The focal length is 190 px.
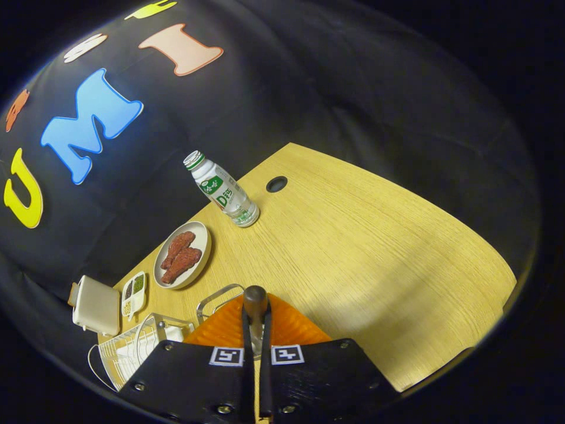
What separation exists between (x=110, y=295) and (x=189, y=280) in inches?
15.86

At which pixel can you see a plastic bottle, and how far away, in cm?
(223,189), 33.0 cm

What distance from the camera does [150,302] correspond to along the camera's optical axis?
36.2 centimetres

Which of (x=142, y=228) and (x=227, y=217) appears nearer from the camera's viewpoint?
(x=227, y=217)

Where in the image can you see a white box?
[96,305]

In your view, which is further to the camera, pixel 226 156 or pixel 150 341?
pixel 226 156

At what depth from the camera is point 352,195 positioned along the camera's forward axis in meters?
0.33

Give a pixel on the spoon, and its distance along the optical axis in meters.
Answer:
(255, 299), 0.102 meters

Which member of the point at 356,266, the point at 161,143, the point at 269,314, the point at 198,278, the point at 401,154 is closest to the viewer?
the point at 269,314

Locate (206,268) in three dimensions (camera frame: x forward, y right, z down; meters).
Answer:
(0.367, -0.157, 0.137)

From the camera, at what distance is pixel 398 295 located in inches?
7.25

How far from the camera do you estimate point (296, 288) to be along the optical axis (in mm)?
256

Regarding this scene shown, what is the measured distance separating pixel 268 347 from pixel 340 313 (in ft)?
0.55

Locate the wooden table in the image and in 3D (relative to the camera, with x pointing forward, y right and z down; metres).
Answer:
(359, 258), at (0.248, 0.109, 0.073)

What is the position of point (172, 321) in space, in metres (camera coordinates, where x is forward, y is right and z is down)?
(0.280, -0.214, 0.252)

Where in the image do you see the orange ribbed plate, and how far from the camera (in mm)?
(293, 327), 93 mm

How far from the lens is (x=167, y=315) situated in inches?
12.20

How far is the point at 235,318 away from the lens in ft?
0.32

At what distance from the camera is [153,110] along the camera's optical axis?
1.227ft

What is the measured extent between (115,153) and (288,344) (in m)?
0.62

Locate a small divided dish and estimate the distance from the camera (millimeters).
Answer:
[133, 293], 390 millimeters

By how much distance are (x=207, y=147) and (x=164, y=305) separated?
505 mm

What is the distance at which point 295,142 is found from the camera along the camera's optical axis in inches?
24.79
